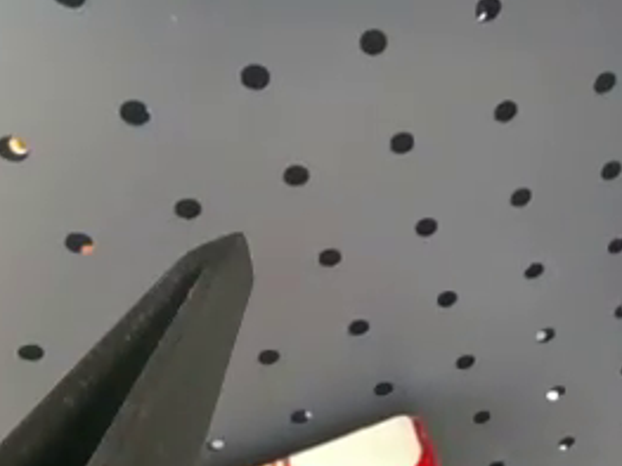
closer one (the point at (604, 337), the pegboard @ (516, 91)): The pegboard @ (516, 91)
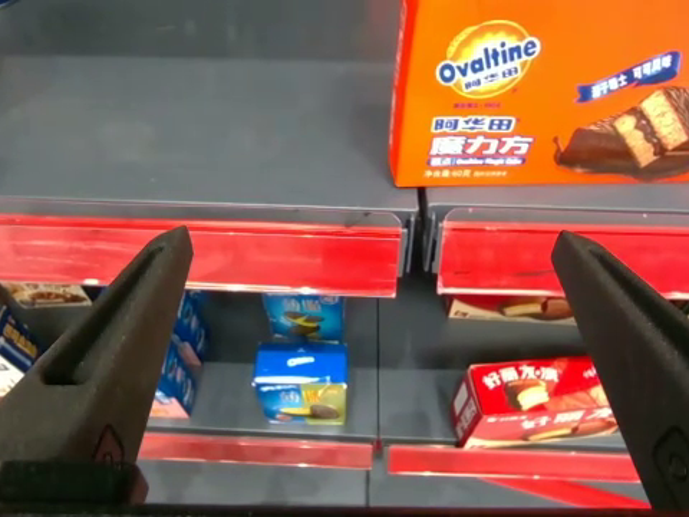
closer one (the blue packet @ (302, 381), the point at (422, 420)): The blue packet @ (302, 381)
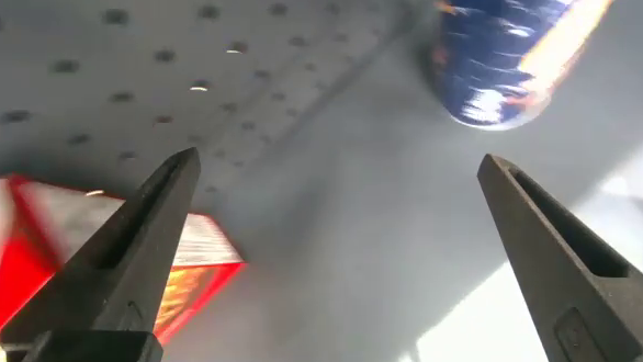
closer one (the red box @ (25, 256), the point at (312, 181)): The red box @ (25, 256)
